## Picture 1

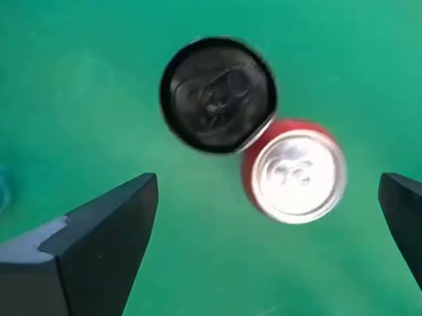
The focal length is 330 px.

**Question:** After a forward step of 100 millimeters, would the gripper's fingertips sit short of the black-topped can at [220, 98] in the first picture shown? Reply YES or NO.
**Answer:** NO.

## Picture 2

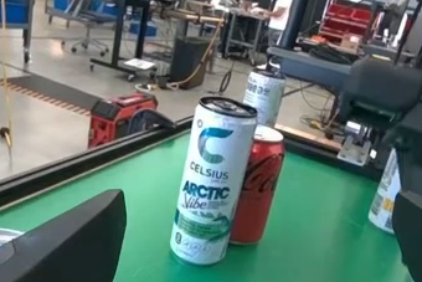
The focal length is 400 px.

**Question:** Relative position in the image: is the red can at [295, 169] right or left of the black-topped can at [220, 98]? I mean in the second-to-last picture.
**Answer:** right

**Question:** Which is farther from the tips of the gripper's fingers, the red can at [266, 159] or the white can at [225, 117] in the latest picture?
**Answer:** red can

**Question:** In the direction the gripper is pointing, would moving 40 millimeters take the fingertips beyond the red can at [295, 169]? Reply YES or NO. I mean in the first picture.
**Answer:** NO.

